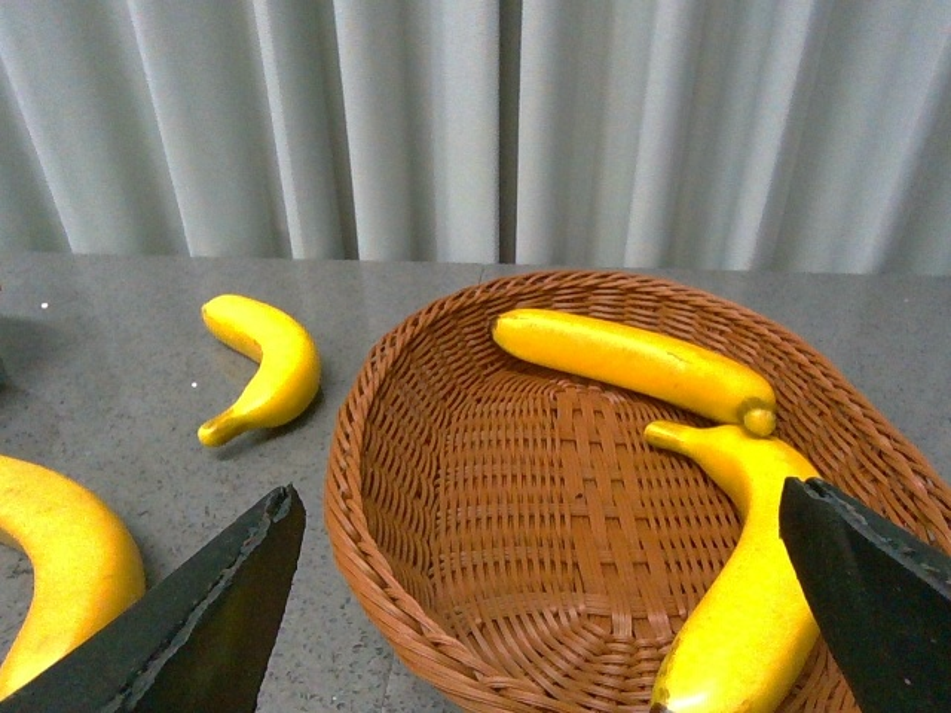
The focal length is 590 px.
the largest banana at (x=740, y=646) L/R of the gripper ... right
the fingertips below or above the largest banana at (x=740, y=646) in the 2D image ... above
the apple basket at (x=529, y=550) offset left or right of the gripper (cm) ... 1.7 right
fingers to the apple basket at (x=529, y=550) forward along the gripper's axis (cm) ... 12.3
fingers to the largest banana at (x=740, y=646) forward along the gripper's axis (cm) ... 4.5
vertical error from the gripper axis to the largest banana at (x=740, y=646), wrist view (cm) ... 10.8 down
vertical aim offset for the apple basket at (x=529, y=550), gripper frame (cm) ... 14.7 down
